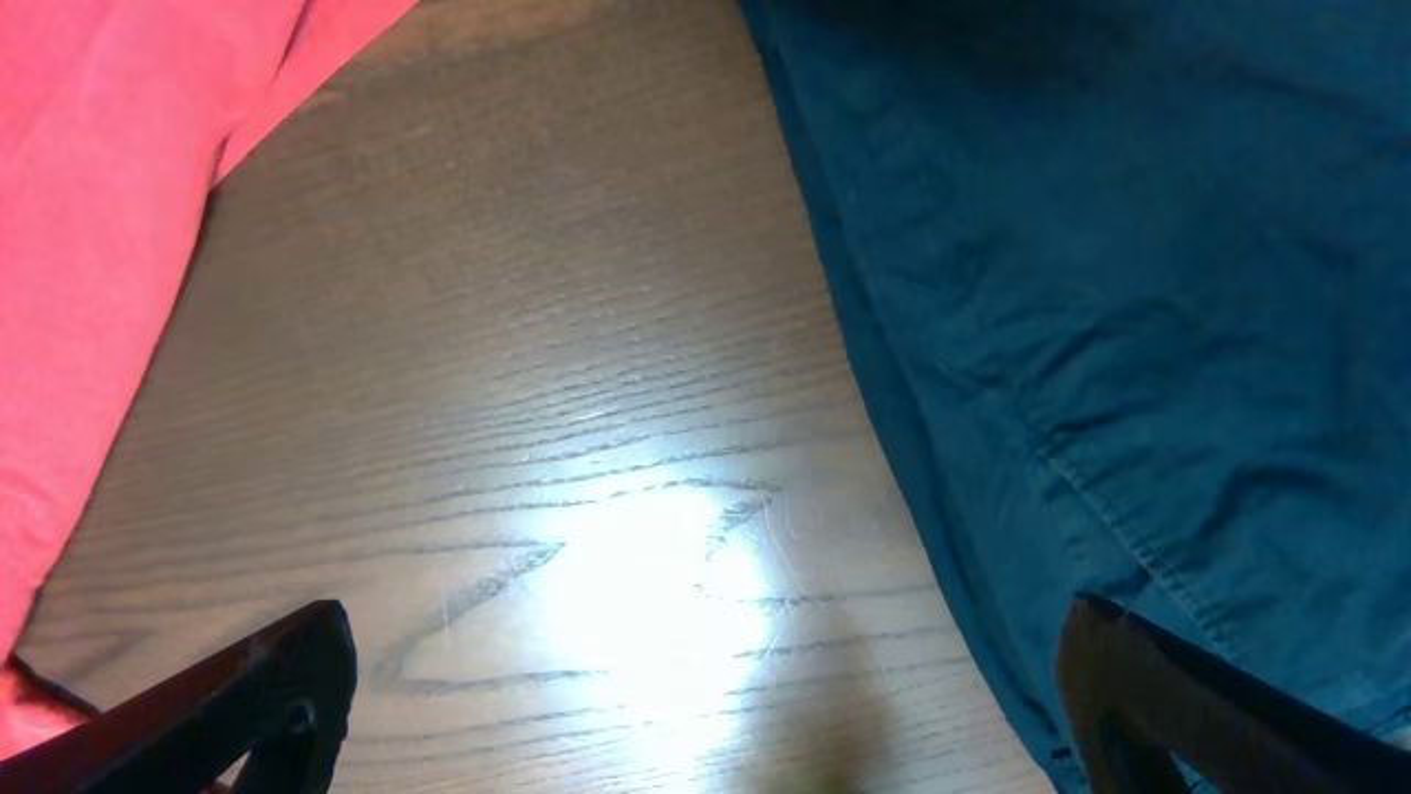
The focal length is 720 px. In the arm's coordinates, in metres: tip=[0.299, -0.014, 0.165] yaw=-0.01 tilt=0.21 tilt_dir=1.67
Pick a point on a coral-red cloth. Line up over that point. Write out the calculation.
Coral-red cloth: pixel (148, 84)
Where the gripper would land: (712, 381)
Error right in the picture ≈ -0.199 m
Error up in the picture ≈ 0.105 m
Picture right, in the arm's axes = (cos(yaw), sin(yaw)) = (cos(-0.01), sin(-0.01)) = (1.000, -0.010)
Picture up, in the arm's axes = (-sin(yaw), cos(yaw)) = (0.010, 1.000)
Move = error right × picture right + error up × picture up = -0.199 × (1.000, -0.010) + 0.105 × (0.010, 1.000) = (-0.198, 0.107) m
Target = tip + move = (0.299, -0.014) + (-0.198, 0.107) = (0.101, 0.093) m
Distance to move = √((-0.198)² + 0.107²) = 0.225 m
Lined up before moving (within 0.02 m)? 0.225 ≥ 0.02, so no
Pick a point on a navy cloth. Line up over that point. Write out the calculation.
Navy cloth: pixel (1105, 173)
Where the gripper would land: (712, 381)
Error right in the picture ≈ 0.124 m
Error up in the picture ≈ 0.074 m
Picture right, in the arm's axes = (cos(yaw), sin(yaw)) = (cos(-0.01), sin(-0.01)) = (1.000, -0.010)
Picture up, in the arm's axes = (-sin(yaw), cos(yaw)) = (0.010, 1.000)
Move = error right × picture right + error up × picture up = 0.124 × (1.000, -0.010) + 0.074 × (0.010, 1.000) = (0.125, 0.073) m
Target = tip + move = (0.299, -0.014) + (0.125, 0.073) = (0.424, 0.059) m
Distance to move = √(0.125² + 0.073²) = 0.145 m
Lined up before moving (within 0.02 m)? 0.145 ≥ 0.02, so no
